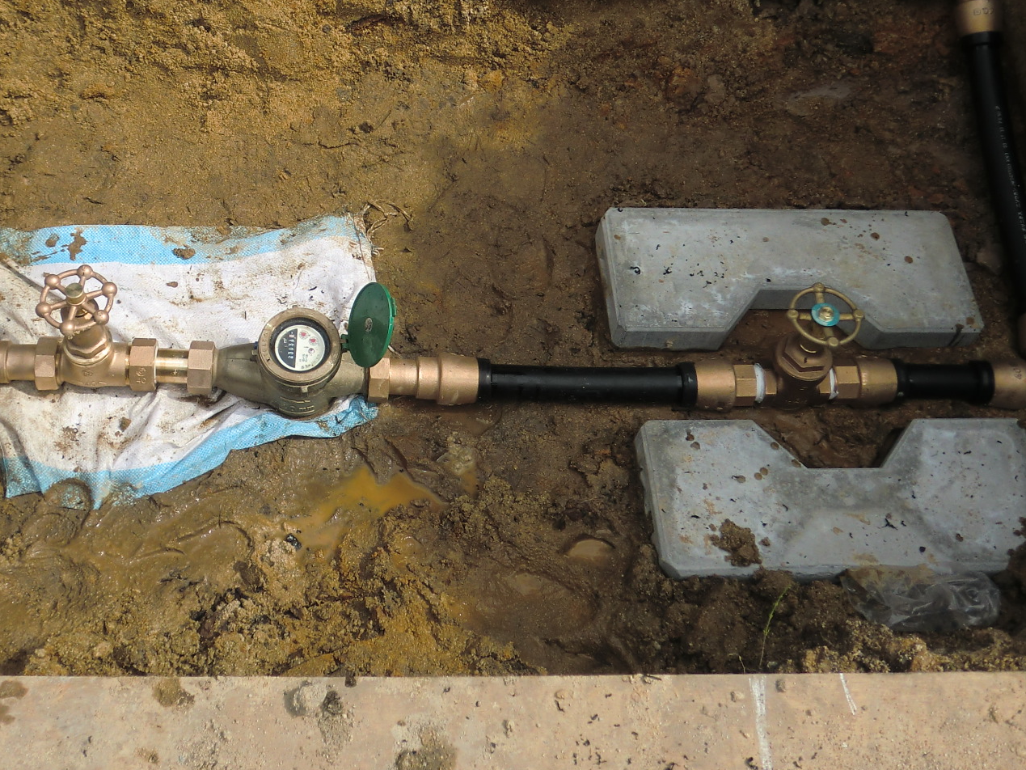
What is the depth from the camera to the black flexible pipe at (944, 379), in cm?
168.4
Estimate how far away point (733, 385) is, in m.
1.649
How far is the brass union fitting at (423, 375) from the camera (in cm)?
169.0
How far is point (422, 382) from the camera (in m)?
1.655
